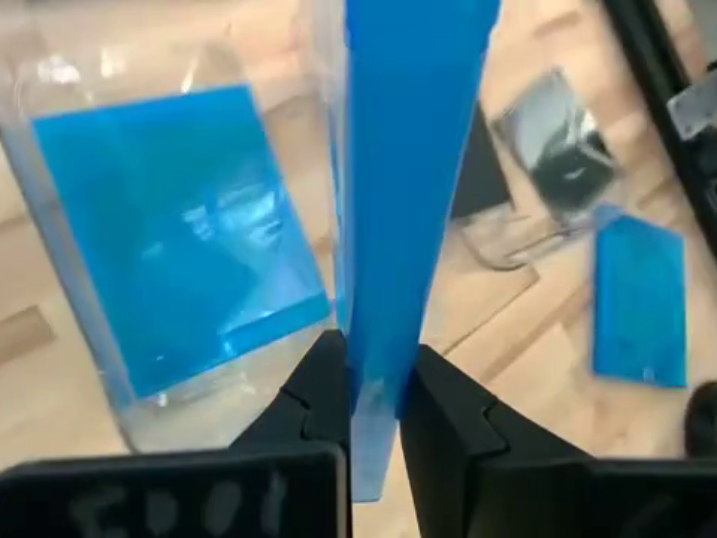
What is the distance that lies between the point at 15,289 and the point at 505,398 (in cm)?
39.1

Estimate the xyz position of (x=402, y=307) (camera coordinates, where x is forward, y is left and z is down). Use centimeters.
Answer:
(7.5, -0.7, 0.6)

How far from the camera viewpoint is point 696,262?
0.591 metres

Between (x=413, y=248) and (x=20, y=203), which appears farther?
(x=20, y=203)

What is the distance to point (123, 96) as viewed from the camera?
1.085 feet

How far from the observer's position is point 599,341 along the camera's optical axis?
19.72 inches

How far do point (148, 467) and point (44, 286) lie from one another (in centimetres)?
30.9

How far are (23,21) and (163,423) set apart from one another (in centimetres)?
27.9

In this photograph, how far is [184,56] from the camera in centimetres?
35.8

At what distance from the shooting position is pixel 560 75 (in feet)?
1.869

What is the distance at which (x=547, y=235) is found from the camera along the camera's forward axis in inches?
20.16

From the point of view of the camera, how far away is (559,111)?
557 millimetres

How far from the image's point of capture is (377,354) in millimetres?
82

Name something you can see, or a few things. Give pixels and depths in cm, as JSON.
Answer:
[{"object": "case", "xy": [401, 195], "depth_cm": 6.1}]

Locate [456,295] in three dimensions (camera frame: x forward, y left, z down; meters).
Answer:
(0.438, -0.087, 0.023)

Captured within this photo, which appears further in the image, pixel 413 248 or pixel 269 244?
pixel 269 244

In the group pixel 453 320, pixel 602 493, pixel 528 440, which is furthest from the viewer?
pixel 453 320

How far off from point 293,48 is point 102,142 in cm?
17.9
